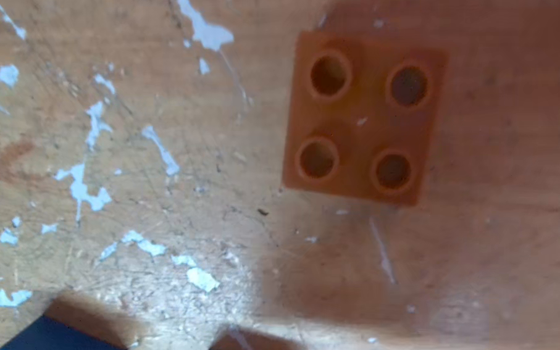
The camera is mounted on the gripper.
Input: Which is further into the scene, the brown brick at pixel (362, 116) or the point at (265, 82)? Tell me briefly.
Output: The point at (265, 82), I'd say.
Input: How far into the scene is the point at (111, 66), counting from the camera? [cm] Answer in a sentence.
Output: It's about 11.8 cm away.
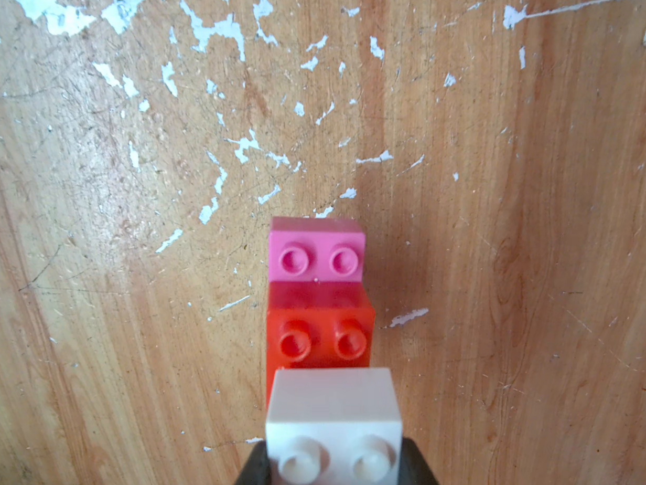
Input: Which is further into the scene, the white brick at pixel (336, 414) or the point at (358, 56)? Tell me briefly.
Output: The point at (358, 56), I'd say.
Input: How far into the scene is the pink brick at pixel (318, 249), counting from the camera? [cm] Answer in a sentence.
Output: It's about 11.7 cm away.
